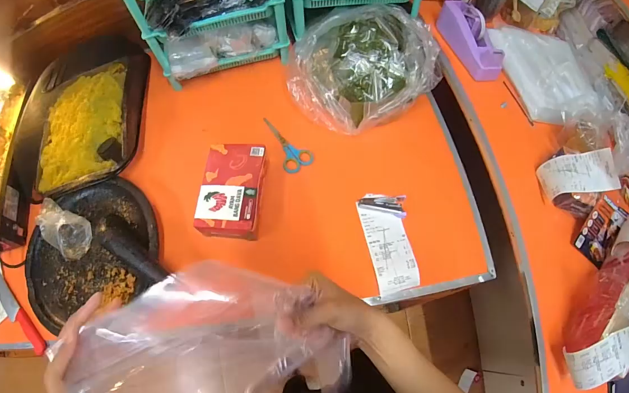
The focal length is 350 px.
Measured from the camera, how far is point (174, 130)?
30.34 inches

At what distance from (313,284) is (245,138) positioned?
1.461 ft

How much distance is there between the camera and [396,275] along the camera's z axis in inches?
23.60

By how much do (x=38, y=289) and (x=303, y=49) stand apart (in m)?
0.771

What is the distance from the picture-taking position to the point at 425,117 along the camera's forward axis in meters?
0.741

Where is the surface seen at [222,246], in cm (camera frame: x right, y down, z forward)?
(-17.7, 9.4, 64.6)

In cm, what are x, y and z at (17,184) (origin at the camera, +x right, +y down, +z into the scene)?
(-71.4, -7.0, 61.1)

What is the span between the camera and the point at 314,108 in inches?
27.32

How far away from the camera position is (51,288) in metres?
0.551

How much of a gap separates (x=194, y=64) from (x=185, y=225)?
364 millimetres

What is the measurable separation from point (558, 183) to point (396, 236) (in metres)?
0.345

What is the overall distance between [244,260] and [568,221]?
660mm

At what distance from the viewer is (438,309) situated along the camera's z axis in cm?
139.4

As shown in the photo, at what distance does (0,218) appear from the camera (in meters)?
0.554

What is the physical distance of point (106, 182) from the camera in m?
0.633

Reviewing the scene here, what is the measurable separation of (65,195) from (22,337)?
0.350 m

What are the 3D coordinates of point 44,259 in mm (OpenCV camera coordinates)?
(-583, 111, 569)

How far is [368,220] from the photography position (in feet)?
2.132
